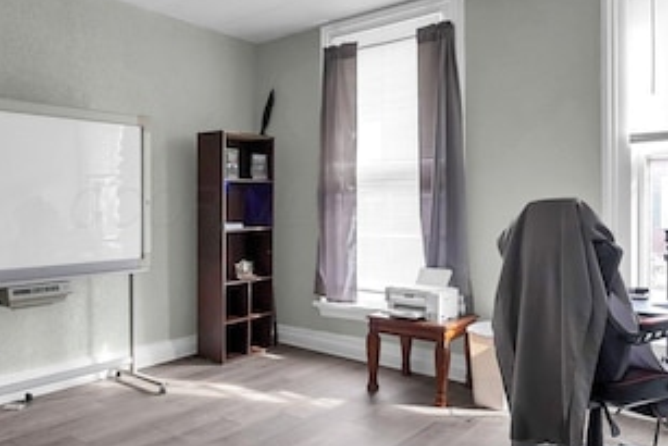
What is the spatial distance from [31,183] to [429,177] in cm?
268

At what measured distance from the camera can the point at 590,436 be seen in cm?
274

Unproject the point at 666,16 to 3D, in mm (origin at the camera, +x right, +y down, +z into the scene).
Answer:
(1762, -1151, 3638)

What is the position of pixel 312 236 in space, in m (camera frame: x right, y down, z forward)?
(-0.23, 0.11, 4.95)

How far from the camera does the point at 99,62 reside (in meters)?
3.75

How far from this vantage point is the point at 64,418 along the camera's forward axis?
3.05 metres

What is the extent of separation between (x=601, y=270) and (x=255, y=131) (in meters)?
3.24

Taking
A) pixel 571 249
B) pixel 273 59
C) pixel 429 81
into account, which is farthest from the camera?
pixel 273 59

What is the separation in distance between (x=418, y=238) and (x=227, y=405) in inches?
75.6

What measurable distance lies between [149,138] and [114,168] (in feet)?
1.21

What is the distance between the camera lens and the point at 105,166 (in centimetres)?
350

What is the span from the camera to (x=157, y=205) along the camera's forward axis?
4.26m

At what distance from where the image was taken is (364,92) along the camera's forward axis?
4.67 m

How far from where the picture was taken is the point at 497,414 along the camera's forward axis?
362cm

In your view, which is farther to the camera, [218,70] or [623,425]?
[218,70]

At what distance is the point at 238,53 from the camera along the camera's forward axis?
499cm

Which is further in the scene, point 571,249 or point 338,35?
point 338,35

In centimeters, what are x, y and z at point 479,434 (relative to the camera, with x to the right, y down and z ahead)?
(71, 110, 330)

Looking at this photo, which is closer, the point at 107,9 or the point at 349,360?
the point at 107,9

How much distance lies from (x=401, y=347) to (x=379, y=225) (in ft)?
3.07

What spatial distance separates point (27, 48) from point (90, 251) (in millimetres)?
1353

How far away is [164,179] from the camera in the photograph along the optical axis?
4.29 m

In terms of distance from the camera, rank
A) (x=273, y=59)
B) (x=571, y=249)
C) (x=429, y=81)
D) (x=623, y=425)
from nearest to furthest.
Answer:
1. (x=571, y=249)
2. (x=623, y=425)
3. (x=429, y=81)
4. (x=273, y=59)
